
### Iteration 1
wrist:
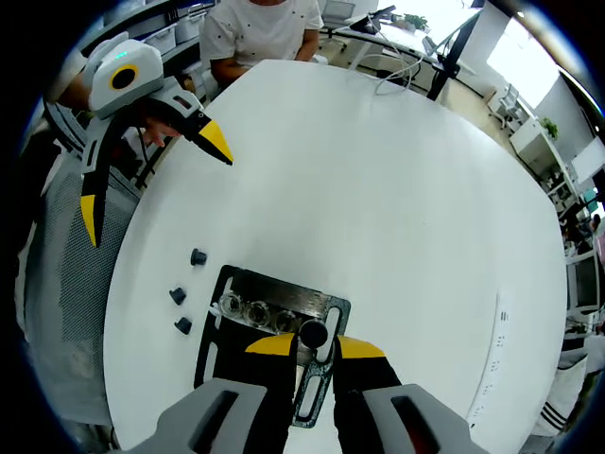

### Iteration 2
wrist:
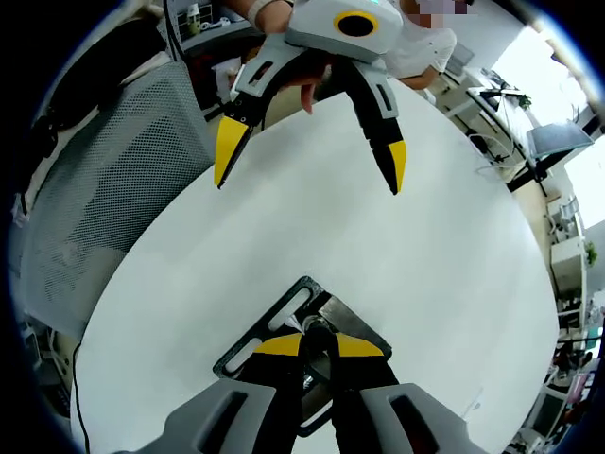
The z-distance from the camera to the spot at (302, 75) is 13.5 cm.
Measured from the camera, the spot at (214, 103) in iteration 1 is 28.6 cm away.
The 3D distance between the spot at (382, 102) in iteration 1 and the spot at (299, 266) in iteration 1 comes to 35.5 cm.
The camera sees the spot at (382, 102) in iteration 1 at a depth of 31.4 cm.
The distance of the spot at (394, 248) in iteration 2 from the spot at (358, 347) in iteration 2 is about 16.9 cm.
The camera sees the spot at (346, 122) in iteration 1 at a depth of 28.0 cm.
